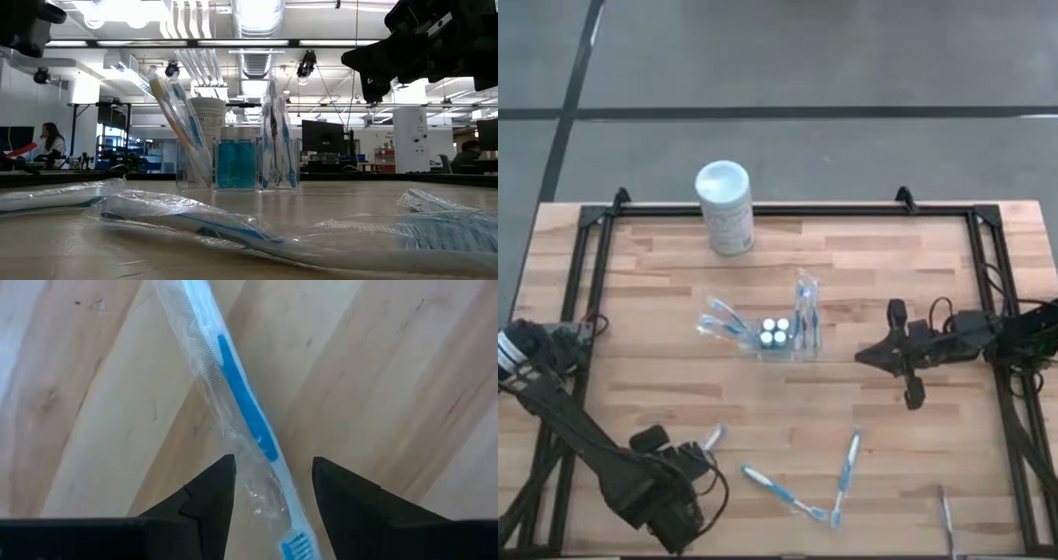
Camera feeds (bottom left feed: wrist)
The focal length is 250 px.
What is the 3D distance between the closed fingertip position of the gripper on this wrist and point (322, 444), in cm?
2.9

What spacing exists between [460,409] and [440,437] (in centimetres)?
1.6

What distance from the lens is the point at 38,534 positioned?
0.117 ft

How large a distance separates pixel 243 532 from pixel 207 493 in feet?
0.236

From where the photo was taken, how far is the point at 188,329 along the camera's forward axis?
4.66 inches

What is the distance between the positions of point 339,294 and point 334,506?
0.091 m

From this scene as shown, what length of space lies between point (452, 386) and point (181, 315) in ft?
0.427

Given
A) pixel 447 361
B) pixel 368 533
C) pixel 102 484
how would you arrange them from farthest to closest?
pixel 102 484
pixel 447 361
pixel 368 533

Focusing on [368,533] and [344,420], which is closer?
[368,533]

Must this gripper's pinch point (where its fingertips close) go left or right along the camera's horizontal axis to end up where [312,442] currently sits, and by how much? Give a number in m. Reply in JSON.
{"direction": "right", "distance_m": 0.020}

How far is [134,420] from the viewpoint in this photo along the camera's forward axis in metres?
0.128

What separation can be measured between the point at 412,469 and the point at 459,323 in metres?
0.069

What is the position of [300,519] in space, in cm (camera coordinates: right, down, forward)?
(2.5, 4.9, 12.6)

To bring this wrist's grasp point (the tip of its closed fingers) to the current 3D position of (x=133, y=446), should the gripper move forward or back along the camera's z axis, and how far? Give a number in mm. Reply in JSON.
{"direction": "forward", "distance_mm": 20}

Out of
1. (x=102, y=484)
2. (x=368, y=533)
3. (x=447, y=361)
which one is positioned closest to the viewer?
(x=368, y=533)

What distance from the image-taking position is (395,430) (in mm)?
120

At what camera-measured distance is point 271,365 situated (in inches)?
4.69

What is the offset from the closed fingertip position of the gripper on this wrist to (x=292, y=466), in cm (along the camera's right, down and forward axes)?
(1.0, 0.3, 1.6)

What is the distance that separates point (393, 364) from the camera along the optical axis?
0.378 ft

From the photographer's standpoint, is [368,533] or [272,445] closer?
[368,533]

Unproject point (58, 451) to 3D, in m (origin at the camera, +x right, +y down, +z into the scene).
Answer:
(-0.103, 0.016, 0.133)

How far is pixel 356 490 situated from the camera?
2.87 inches

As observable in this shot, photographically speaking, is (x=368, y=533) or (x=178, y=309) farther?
(x=178, y=309)

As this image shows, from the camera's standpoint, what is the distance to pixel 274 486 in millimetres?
126

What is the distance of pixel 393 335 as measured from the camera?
11.4cm

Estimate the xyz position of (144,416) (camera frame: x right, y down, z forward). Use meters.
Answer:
(-0.054, -0.003, 0.127)

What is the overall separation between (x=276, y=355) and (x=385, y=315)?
0.051 meters
